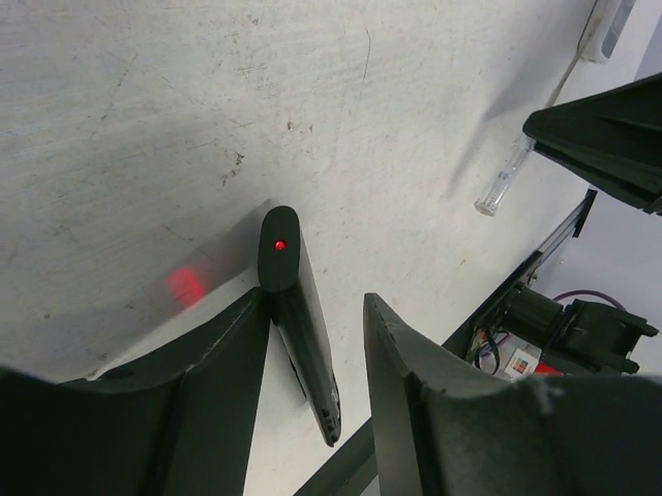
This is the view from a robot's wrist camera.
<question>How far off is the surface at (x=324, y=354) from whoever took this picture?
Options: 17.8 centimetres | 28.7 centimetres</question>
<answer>17.8 centimetres</answer>
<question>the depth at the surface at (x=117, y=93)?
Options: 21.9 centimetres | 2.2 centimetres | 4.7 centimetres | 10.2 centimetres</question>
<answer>10.2 centimetres</answer>
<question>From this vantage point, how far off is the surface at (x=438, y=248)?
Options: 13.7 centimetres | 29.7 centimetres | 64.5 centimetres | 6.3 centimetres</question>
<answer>29.7 centimetres</answer>
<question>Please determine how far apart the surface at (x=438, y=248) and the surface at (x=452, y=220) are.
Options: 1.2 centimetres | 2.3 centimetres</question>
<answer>2.3 centimetres</answer>
